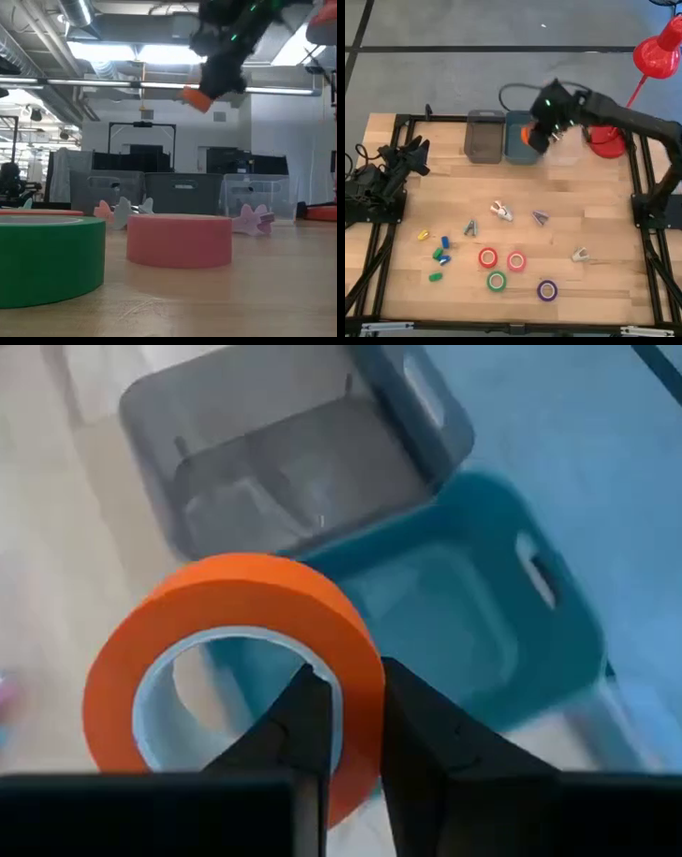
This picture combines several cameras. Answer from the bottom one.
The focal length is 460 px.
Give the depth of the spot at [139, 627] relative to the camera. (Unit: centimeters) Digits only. 8.9
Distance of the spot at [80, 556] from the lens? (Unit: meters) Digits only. 0.331
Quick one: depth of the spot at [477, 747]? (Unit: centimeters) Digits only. 6.6
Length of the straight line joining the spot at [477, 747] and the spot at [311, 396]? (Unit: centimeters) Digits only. 36.3
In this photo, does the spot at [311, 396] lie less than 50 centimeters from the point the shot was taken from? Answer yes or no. yes
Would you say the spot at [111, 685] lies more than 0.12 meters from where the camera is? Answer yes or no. no
